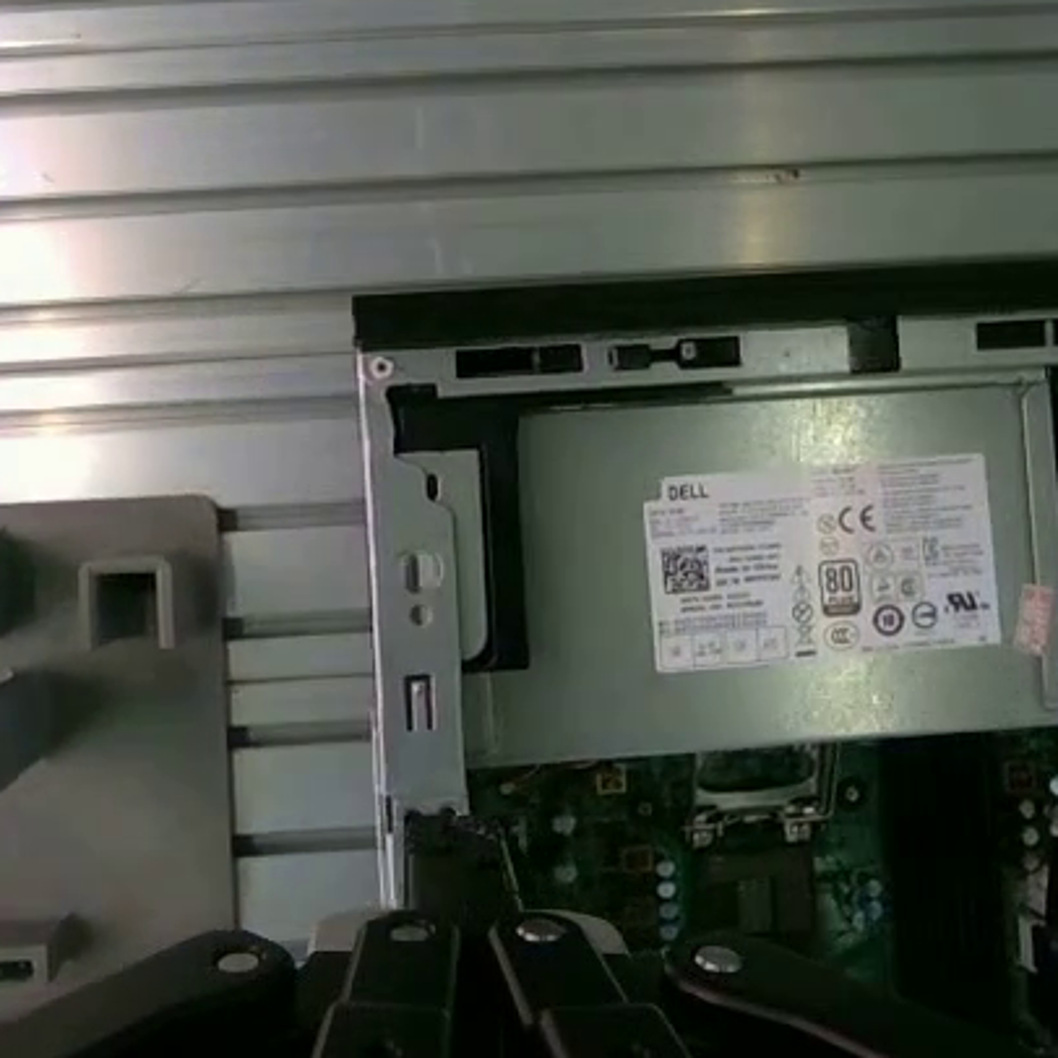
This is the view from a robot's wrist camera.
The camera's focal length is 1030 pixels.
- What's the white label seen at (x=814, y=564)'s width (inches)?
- About 1.6 inches.
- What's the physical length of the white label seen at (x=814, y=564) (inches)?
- About 3.0 inches.
